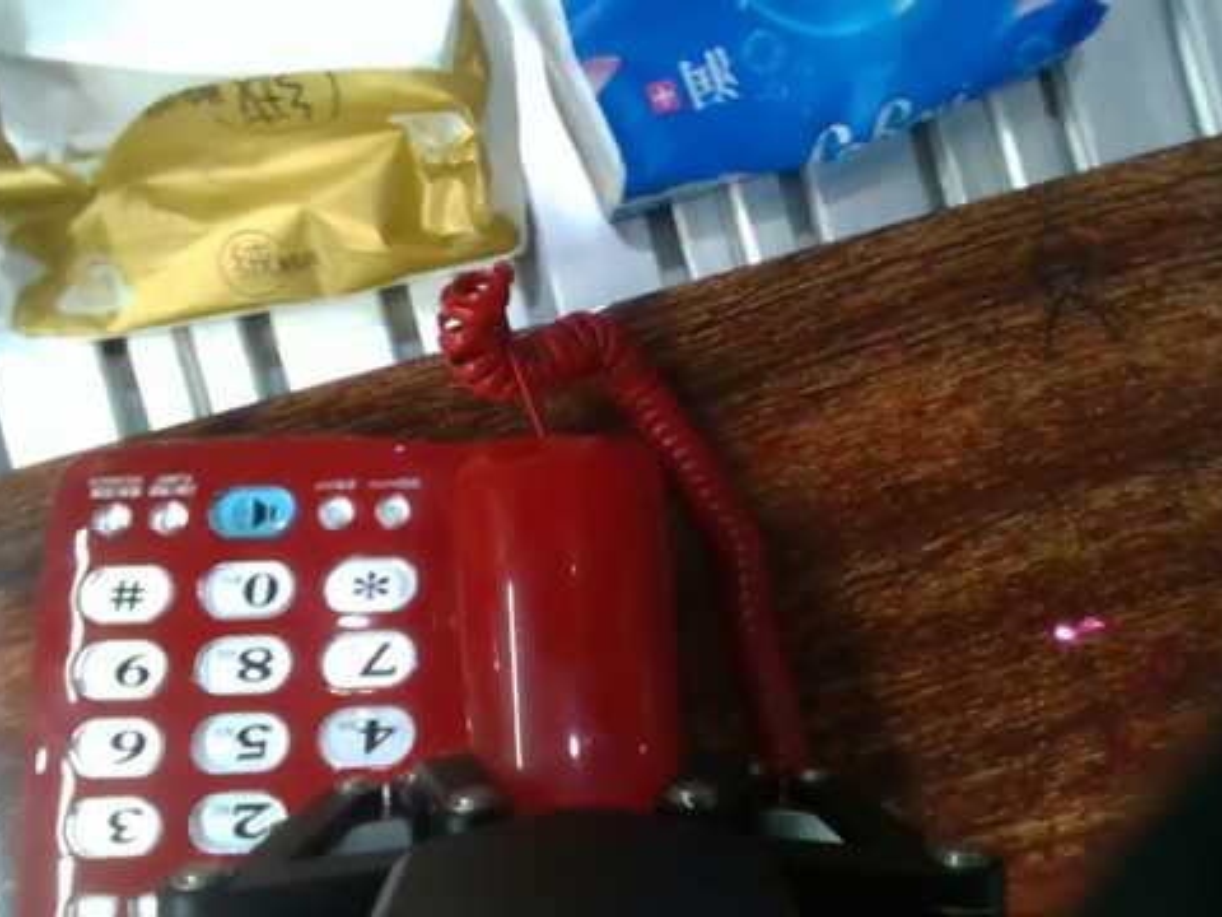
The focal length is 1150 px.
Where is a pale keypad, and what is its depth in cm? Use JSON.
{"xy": [240, 668], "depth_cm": 28.9}
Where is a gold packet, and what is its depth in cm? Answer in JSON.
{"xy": [215, 166], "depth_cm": 29.3}
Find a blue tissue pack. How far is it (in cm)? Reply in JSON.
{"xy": [800, 77], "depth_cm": 29.4}
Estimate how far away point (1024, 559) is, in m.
0.330
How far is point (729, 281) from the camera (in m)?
0.330
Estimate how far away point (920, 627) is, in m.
0.329
